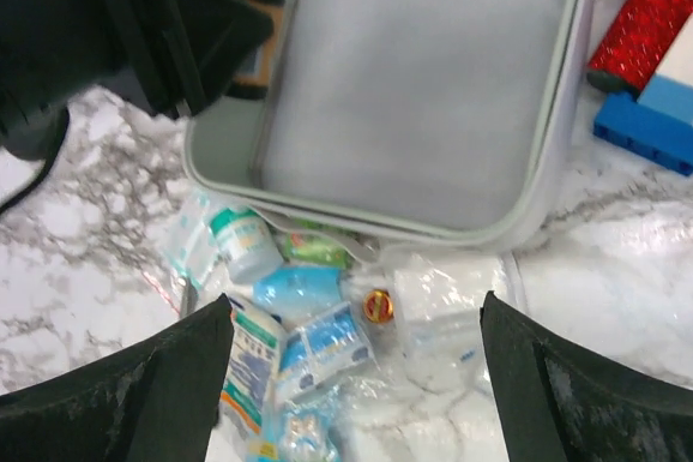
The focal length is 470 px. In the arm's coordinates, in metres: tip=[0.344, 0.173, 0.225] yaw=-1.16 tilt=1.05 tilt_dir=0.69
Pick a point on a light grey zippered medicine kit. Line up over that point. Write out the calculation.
Light grey zippered medicine kit: pixel (561, 114)
Going straight down, the gripper lands at: (490, 305)
Error right in the image ≈ 0.058 m
Error up in the image ≈ 0.102 m
Image right, in the arm's axes = (cos(yaw), sin(yaw)) = (cos(-1.16), sin(-1.16)) = (0.399, -0.917)
Image up, in the arm's axes = (-sin(yaw), cos(yaw)) = (0.917, 0.399)
Move = error right × image right + error up × image up = 0.058 × (0.399, -0.917) + 0.102 × (0.917, 0.399) = (0.117, -0.012) m
Target = tip + move = (0.344, 0.173) + (0.117, -0.012) = (0.461, 0.161) m
Distance to move = √(0.117² + (-0.012)²) = 0.118 m
Lined up already (within 0.02 m)? 0.118 ≥ 0.02, so no
